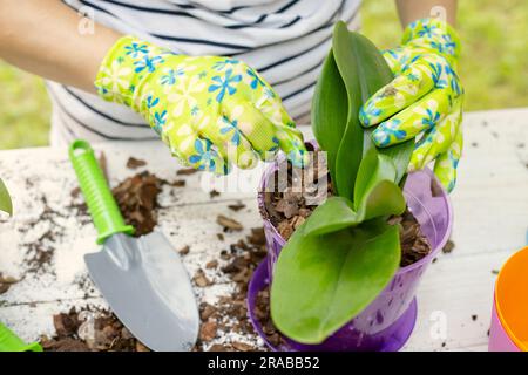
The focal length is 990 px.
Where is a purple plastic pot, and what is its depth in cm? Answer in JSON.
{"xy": [398, 293], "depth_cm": 84.3}
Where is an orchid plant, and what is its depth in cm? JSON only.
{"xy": [353, 205], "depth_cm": 79.0}
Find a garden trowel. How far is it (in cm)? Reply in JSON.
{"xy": [135, 268], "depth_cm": 95.3}
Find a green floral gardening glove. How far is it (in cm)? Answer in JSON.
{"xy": [201, 104], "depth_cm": 87.9}
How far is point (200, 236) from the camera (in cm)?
99.6
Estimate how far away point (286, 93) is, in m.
1.078
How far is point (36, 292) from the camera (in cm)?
94.9
